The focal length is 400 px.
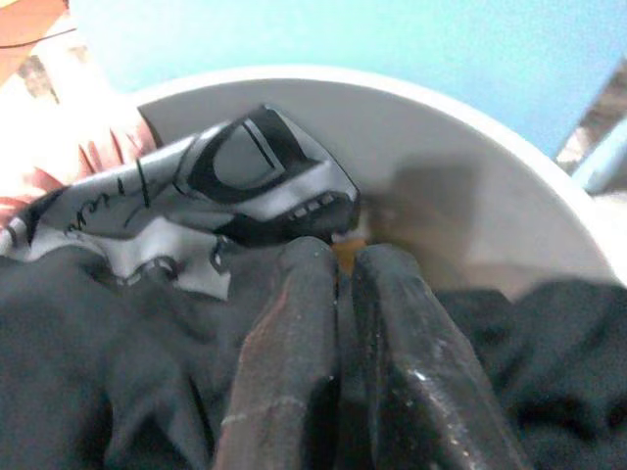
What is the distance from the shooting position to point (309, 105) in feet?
0.81

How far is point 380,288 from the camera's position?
0.07 meters

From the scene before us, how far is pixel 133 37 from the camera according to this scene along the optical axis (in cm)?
25.6

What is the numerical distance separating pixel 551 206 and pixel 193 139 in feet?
0.63

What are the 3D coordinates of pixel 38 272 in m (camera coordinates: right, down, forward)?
(-0.122, 0.016, 0.167)

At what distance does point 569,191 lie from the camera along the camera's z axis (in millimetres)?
181

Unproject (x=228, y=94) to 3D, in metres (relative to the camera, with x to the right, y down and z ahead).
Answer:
(-0.055, -0.085, 0.236)

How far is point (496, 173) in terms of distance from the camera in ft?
0.71

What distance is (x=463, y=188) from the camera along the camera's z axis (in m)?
0.24

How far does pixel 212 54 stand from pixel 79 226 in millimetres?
143

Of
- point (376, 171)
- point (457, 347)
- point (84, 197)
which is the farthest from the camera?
point (376, 171)

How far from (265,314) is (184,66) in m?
0.25

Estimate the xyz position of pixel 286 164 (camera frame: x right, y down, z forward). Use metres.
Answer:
(-0.021, -0.045, 0.251)

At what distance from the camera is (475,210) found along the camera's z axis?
0.24 meters

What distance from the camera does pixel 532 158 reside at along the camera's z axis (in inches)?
7.66

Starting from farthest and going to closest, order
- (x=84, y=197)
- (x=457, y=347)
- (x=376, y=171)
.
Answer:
1. (x=376, y=171)
2. (x=84, y=197)
3. (x=457, y=347)

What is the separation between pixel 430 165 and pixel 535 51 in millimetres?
110

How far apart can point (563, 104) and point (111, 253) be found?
32.2 centimetres

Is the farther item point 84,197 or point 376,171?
point 376,171

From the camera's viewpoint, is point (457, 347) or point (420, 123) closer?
point (457, 347)

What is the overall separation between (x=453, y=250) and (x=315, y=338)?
235 millimetres

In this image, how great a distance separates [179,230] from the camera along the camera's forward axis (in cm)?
21.9

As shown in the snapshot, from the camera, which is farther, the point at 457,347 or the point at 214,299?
the point at 214,299
